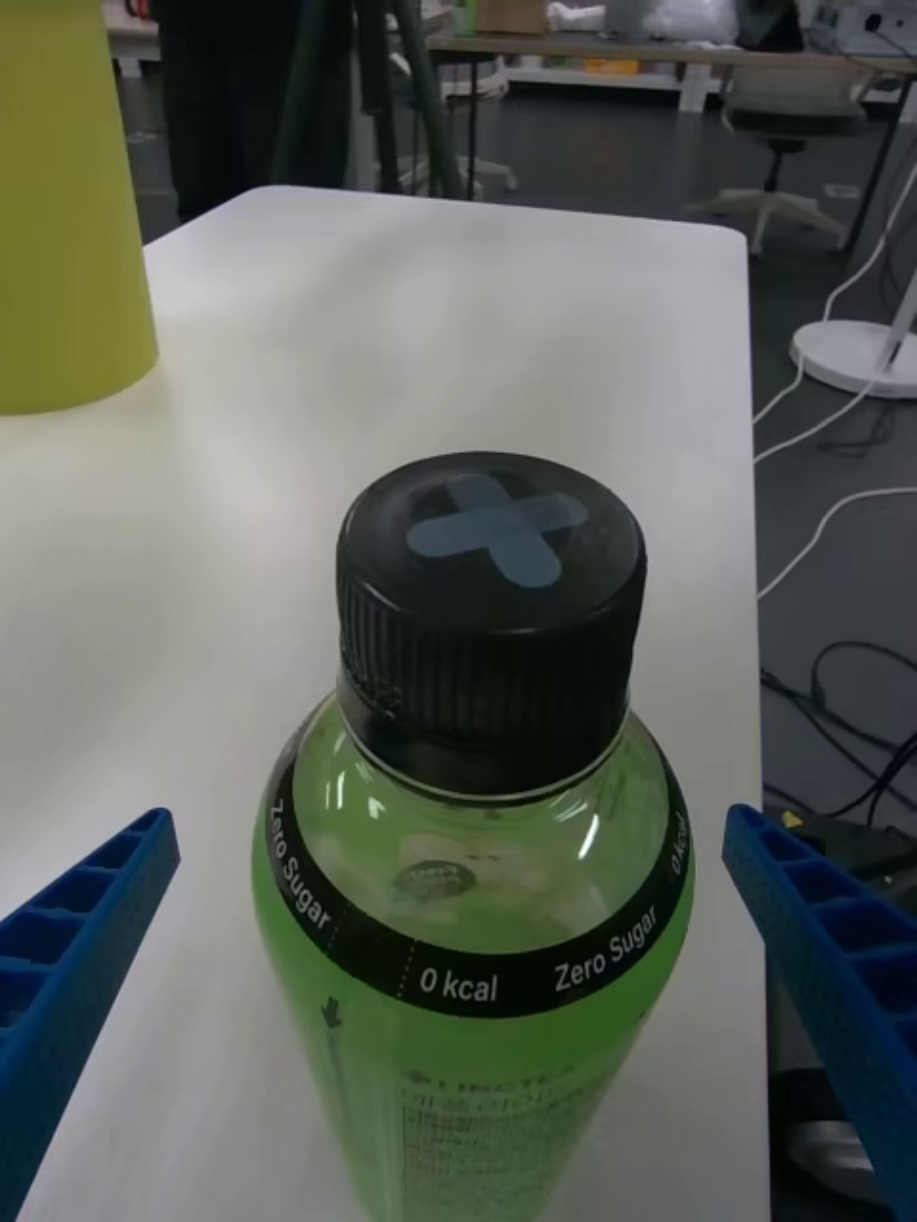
- With image rows numbered from the top starting at zero, is the row number of the black cap at pixel [472, 625] larger than that of the bottle at pixel [463, 892]?
= no
- If y grows downward from the top of the photo, does the black cap at pixel [472, 625] have a smaller y than the bottle at pixel [463, 892]?
= yes
